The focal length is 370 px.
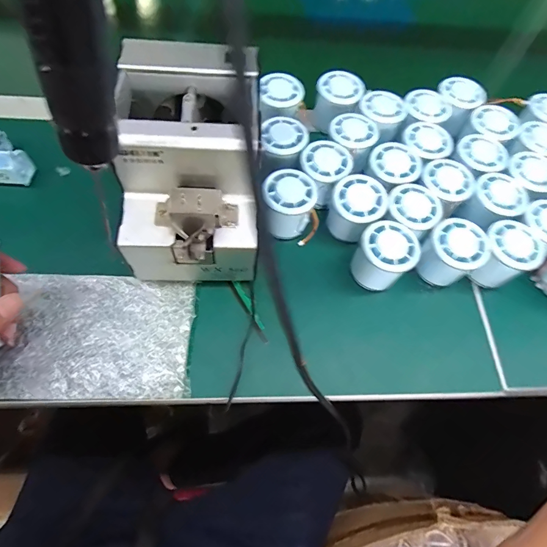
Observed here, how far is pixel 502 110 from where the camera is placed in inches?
18.42

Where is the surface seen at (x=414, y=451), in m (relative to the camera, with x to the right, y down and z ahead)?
(0.357, 0.451, 0.933)

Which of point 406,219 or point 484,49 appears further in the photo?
point 484,49

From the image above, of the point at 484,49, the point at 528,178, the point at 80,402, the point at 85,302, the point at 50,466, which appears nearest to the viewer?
the point at 80,402

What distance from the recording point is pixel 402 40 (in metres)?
0.79

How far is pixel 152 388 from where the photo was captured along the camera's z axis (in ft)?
1.12

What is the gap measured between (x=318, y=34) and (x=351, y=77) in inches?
11.97

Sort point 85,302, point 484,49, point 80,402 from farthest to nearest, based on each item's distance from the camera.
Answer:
point 484,49 → point 85,302 → point 80,402

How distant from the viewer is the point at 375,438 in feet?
3.33

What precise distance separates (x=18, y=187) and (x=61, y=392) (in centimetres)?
25.9

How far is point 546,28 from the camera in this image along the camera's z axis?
3.060ft

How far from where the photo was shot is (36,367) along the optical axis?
1.117 ft

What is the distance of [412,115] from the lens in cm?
45.2

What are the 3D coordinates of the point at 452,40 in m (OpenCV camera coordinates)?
(0.406, -0.529, 0.836)

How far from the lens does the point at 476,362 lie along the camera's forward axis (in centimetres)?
42.2

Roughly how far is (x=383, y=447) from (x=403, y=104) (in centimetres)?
87.6

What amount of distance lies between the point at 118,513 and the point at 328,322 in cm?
36.3

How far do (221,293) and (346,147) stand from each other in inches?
8.59

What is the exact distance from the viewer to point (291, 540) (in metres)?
0.46

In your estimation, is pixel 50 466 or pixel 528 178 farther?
pixel 50 466

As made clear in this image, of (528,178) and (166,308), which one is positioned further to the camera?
(528,178)

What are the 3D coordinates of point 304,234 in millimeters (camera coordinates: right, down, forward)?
(36, -46, 426)

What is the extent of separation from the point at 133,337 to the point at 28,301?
0.371 feet
